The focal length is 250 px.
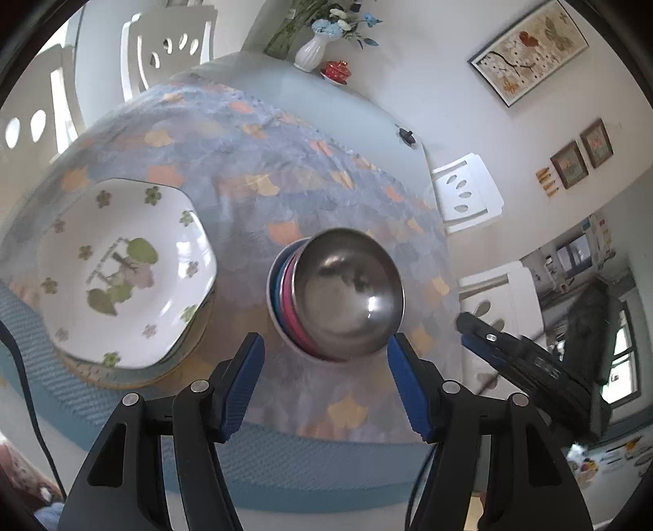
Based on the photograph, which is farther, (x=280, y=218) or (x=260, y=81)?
(x=260, y=81)

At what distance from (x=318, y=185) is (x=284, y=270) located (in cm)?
24.0

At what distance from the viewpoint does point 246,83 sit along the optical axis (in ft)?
1.52

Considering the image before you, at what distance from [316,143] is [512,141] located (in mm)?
953

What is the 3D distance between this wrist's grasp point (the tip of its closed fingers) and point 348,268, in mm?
113

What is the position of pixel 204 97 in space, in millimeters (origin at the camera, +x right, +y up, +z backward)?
(-239, 349, -369)

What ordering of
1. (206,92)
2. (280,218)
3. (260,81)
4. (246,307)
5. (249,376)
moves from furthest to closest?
1. (260,81)
2. (206,92)
3. (280,218)
4. (246,307)
5. (249,376)

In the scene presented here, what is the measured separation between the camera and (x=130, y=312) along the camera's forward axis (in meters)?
0.17

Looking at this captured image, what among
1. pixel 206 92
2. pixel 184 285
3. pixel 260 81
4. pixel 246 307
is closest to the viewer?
pixel 184 285

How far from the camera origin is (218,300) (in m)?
0.24

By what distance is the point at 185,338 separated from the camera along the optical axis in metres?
0.18

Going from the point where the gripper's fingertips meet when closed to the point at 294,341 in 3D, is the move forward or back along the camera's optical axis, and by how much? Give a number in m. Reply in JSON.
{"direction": "forward", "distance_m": 0.074}

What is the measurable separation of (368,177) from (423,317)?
308 mm

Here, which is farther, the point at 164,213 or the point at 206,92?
the point at 206,92

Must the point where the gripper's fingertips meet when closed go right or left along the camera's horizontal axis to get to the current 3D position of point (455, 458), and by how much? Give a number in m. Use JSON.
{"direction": "right", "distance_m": 0.034}

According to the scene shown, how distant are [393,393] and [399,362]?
0.25 meters

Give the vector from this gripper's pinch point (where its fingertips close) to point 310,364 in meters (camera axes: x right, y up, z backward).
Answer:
(-0.015, -0.068, -0.137)

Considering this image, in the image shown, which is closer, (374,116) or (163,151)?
(163,151)

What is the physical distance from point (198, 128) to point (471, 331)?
1.505ft

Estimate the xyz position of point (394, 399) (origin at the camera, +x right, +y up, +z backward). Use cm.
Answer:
(9.6, -17.2, -30.1)

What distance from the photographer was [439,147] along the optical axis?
91.9 cm

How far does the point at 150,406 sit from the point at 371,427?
0.28 metres

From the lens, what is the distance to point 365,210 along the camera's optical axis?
441mm

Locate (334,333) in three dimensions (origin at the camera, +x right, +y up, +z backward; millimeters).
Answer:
(10, -53, -217)

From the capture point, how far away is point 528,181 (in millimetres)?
878

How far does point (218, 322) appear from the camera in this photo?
236 mm

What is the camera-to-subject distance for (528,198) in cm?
94.9
